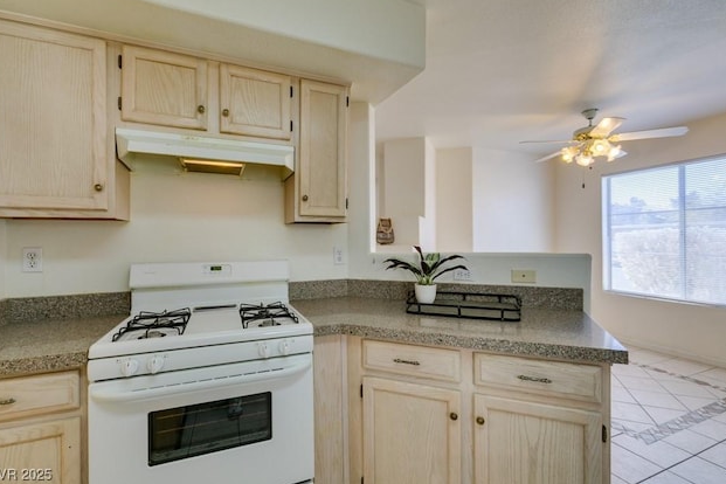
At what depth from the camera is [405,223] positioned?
14.1ft

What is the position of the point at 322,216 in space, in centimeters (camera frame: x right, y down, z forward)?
(-24, -14, 193)

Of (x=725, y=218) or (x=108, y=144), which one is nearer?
(x=108, y=144)

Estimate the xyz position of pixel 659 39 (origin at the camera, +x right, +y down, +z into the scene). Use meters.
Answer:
(1.88, -1.28, 2.13)

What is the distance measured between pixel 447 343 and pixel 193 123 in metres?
1.56

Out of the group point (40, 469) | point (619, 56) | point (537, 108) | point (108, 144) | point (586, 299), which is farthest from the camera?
point (537, 108)

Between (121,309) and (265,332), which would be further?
(121,309)

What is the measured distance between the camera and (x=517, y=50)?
7.39ft

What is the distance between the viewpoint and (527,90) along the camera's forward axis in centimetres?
292

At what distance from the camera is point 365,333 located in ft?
5.03

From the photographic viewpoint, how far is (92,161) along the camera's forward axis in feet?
4.88

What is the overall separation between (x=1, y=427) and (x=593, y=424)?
80.8 inches

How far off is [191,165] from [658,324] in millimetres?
5172

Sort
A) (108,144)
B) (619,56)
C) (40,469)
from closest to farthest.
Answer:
(40,469) < (108,144) < (619,56)

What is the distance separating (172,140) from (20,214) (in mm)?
681

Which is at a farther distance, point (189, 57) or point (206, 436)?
point (189, 57)

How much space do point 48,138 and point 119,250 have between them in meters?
0.60

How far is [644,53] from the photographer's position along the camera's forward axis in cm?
230

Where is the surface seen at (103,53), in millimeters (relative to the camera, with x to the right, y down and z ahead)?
(-1168, -849, 1493)

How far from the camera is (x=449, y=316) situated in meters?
1.70

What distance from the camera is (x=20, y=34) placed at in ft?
4.51

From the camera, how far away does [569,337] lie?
1337mm

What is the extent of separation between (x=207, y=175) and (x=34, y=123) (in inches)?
29.0
